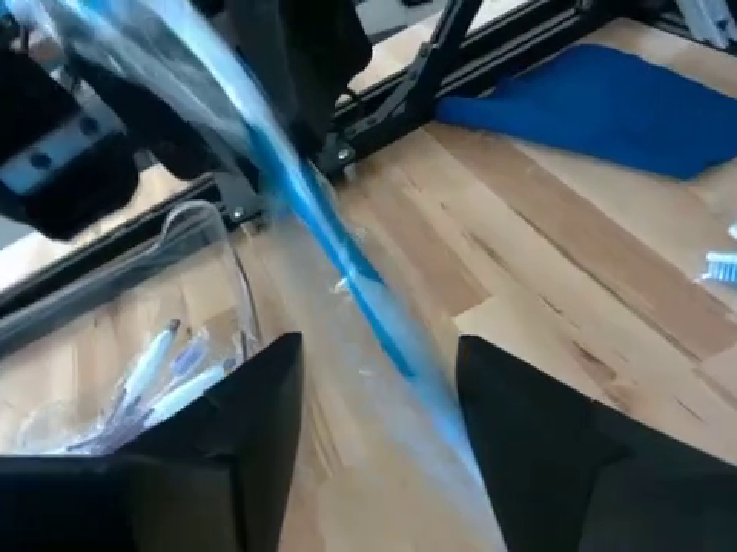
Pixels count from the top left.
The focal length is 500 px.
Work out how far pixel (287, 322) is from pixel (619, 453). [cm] 33.3 cm
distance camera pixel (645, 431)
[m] 0.068 m
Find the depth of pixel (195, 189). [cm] 50.2 cm
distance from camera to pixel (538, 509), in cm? 7.5 cm
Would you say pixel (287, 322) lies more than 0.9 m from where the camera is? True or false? False
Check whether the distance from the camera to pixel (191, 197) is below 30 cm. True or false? False
